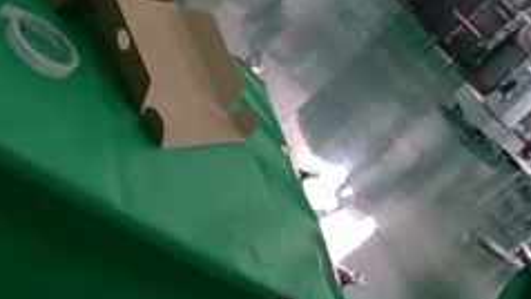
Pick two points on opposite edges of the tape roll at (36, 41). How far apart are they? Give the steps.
Actual size ≈ 10.5 cm
Opposite edges: (1, 7), (69, 75)
Size in the image = √((69 - 1)² + (75 - 7)²) = 96 px
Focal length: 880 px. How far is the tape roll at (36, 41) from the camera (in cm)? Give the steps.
Distance from the camera = focal length · actual size / size in the image = 880 · 10.5 / 96 = 96.2 cm
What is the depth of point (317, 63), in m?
5.54
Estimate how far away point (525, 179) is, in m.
7.33
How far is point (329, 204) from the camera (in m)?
4.00
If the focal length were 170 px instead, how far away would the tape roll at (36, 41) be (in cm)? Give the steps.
Distance from the camera = focal length · actual size / size in the image = 170 · 10.5 / 96 = 18.6 cm
